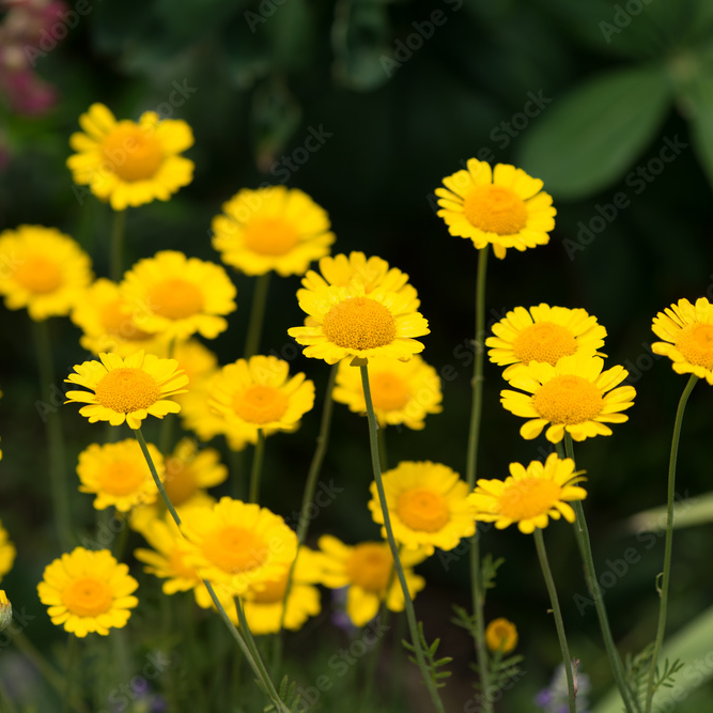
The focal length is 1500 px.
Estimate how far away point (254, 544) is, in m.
0.395
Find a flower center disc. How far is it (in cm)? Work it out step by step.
Location: (568, 400)
Endpoints: (533, 401), (603, 399)
Apparent size = sqrt((603 - 533)^2 + (401 - 399)^2) = 70 px
Physical size: about 1.7 cm
Distance = focal length * physical size / apparent size = 1500 * 1.7 / 70 = 36.4 cm
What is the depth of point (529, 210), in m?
0.423
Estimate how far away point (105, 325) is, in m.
0.486
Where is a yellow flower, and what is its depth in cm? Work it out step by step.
Location: (359, 324)
Endpoints: (290, 328), (429, 327)
Apparent size = sqrt((429 - 290)^2 + (328 - 327)^2) = 139 px
Physical size: about 3.6 cm
Distance = focal length * physical size / apparent size = 1500 * 3.6 / 139 = 38.8 cm
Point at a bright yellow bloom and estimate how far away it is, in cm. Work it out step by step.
Location: (569, 398)
Endpoints: (500, 400), (635, 394)
Apparent size = sqrt((635 - 500)^2 + (400 - 394)^2) = 135 px
Physical size: about 3.4 cm
Distance = focal length * physical size / apparent size = 1500 * 3.4 / 135 = 37.8 cm
